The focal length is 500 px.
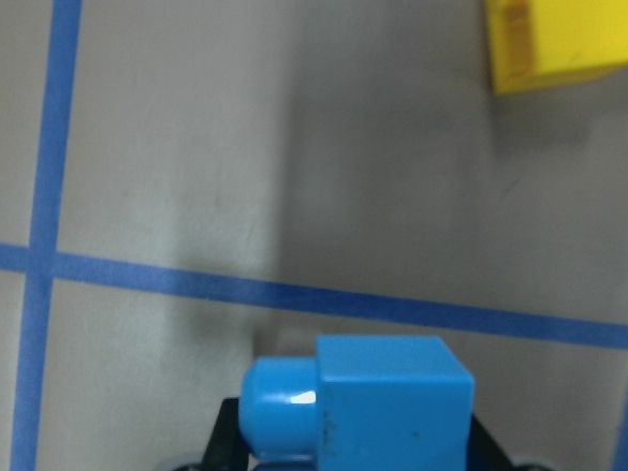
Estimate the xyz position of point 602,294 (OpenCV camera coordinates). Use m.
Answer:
(0.115, 0.023, 0.198)

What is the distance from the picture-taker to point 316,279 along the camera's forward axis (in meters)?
0.191

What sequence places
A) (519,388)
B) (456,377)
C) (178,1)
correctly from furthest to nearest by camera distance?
(519,388) > (178,1) > (456,377)

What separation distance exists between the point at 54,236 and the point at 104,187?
0.026 m

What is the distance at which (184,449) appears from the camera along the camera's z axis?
7.64 inches

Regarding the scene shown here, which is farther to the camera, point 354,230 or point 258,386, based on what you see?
point 354,230

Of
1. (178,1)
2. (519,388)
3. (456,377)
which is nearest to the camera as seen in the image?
(456,377)

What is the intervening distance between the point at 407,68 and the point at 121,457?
0.185m

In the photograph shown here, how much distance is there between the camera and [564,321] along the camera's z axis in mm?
198

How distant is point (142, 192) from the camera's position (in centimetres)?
18.4

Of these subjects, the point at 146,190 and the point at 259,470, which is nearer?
the point at 259,470

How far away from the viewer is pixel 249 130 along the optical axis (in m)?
0.184

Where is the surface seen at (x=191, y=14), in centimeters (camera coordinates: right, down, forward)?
(-4.4, -7.9, 17.8)

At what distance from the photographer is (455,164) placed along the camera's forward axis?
0.189 meters

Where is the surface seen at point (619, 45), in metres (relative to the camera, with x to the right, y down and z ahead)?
(0.097, -0.060, 0.159)

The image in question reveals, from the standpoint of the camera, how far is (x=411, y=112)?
186 millimetres

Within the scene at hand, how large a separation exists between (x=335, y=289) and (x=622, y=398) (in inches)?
4.99

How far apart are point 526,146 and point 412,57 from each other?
0.180 ft

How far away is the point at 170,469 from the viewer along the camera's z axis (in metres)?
0.186

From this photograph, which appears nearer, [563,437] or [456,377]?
[456,377]

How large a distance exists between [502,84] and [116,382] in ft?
0.599

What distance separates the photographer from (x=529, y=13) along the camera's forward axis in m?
0.158

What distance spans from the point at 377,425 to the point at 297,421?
2.0 cm
